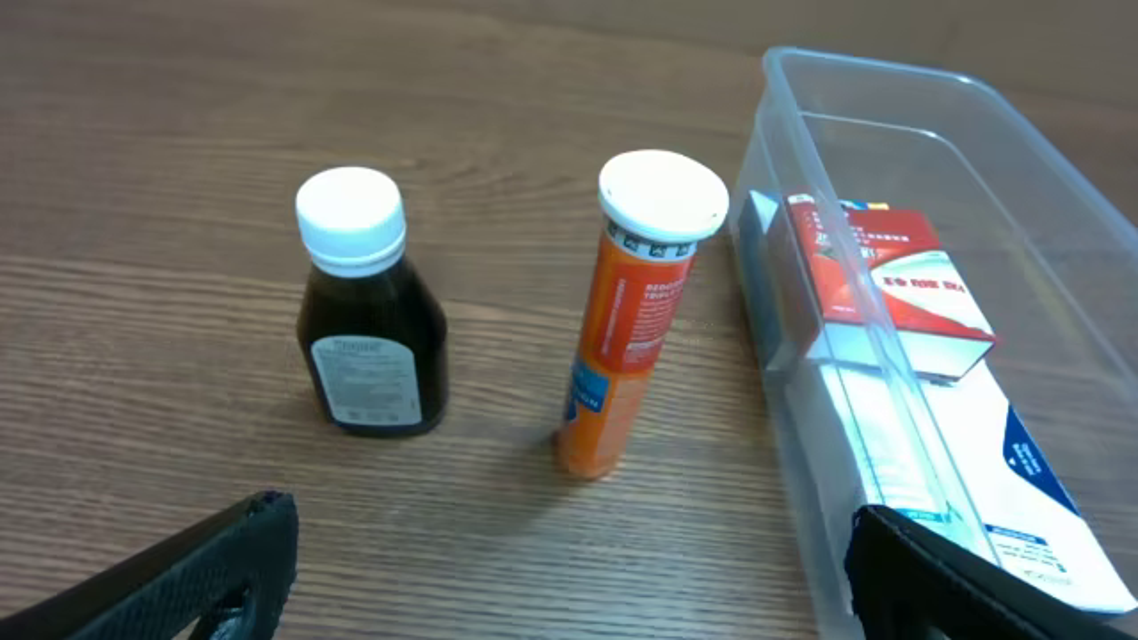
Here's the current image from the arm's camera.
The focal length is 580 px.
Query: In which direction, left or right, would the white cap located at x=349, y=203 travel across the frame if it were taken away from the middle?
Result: left
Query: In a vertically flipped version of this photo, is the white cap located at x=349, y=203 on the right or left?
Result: left
